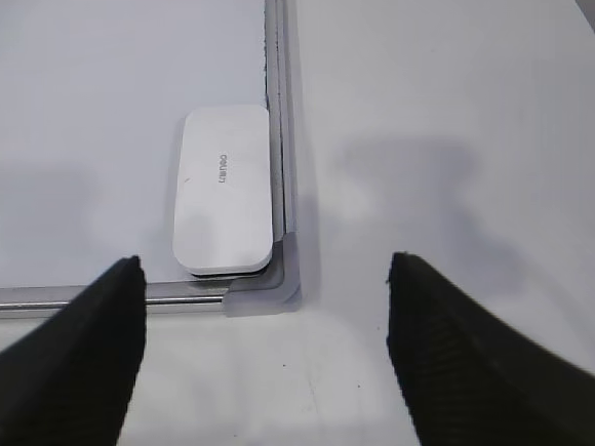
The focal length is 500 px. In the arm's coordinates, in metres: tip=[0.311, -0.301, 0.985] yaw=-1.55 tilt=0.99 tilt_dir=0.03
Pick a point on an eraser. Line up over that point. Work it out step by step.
Eraser: pixel (224, 188)
Going straight down, the gripper lands at: (266, 410)
Offset right in the picture: about -0.025 m
Offset up in the picture: about 0.126 m
Picture right, in the arm's axes = (cos(yaw), sin(yaw)) = (cos(-1.55), sin(-1.55)) = (0.021, -1.000)
Picture up, in the arm's axes = (-sin(yaw), cos(yaw)) = (1.000, 0.021)
Move = offset right * picture right + offset up * picture up = -0.025 * (0.021, -1.000) + 0.126 * (1.000, 0.021) = (0.125, 0.028) m
New position = tip + move = (0.311, -0.301) + (0.125, 0.028) = (0.436, -0.273) m
Distance to move = sqrt(0.125^2 + 0.028^2) = 0.128 m
Already lined up (within 0.02 m)? 0.128 >= 0.02, so no
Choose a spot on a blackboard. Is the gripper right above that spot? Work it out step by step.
Blackboard: pixel (92, 76)
Going straight down, the gripper lands at: (266, 410)
Offset right in the picture: about -0.148 m
Offset up in the picture: about 0.276 m
Picture right, in the arm's axes = (cos(yaw), sin(yaw)) = (cos(-1.55), sin(-1.55)) = (0.021, -1.000)
Picture up, in the arm's axes = (-sin(yaw), cos(yaw)) = (1.000, 0.021)
Move = offset right * picture right + offset up * picture up = -0.148 * (0.021, -1.000) + 0.276 * (1.000, 0.021) = (0.273, 0.154) m
New position = tip + move = (0.311, -0.301) + (0.273, 0.154) = (0.584, -0.147) m
Distance to move = sqrt(0.273^2 + 0.154^2) = 0.313 m
Lined up (within 0.02 m)? 0.313 >= 0.02, so no
